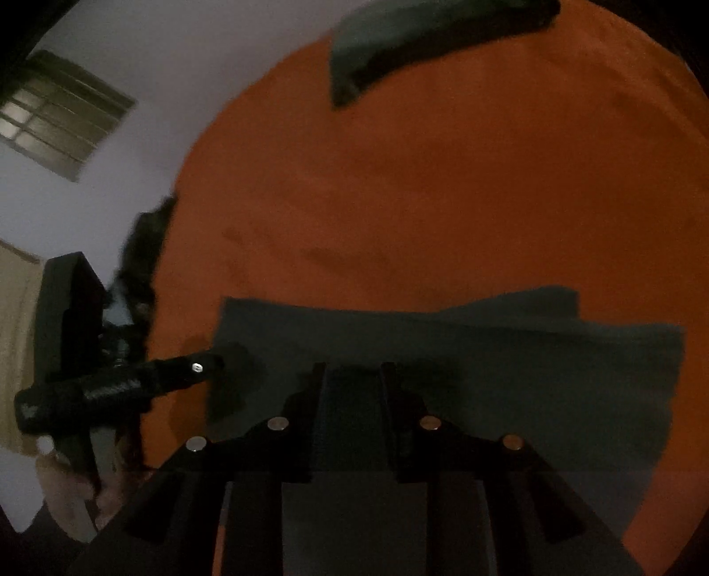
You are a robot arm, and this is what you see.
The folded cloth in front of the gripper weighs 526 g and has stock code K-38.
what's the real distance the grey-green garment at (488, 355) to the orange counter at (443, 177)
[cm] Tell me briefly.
Looks like 15.0 cm.
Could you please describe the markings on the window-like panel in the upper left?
It is crossed by dark lines that divide it into sections.
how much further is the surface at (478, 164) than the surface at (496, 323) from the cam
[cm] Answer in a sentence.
The surface at (478, 164) is 3.4 cm farther back.
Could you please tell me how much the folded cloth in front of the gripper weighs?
It weighs 526 g.
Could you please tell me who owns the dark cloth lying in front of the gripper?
Sorry, the photo can't show that.
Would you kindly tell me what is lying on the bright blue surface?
The surface is orange, not blue; cloth lies on it.
